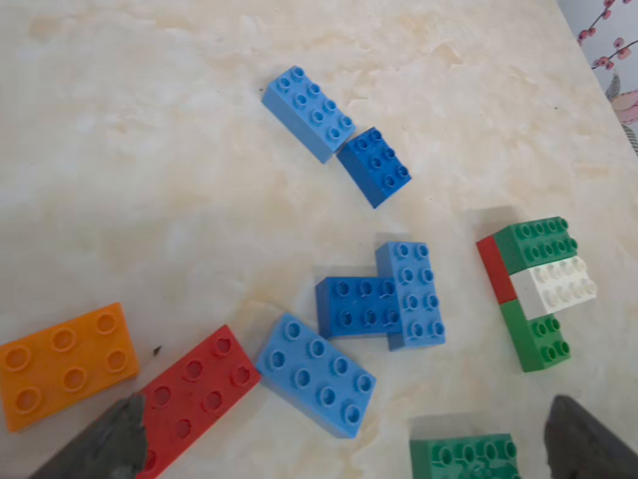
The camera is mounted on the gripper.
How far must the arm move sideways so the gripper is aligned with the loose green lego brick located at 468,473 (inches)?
right: 2.6 in

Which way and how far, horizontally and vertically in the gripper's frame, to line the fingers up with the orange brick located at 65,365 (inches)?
left: 4.6 in, down: 1.9 in

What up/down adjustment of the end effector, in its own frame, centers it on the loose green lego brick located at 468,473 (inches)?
down: 5.7 in

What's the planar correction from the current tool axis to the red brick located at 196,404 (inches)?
left: 2.6 in, down: 3.0 in

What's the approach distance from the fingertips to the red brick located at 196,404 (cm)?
6.2 cm

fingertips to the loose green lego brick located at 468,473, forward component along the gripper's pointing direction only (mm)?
74 mm

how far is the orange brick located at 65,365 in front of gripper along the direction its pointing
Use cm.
5.9 cm

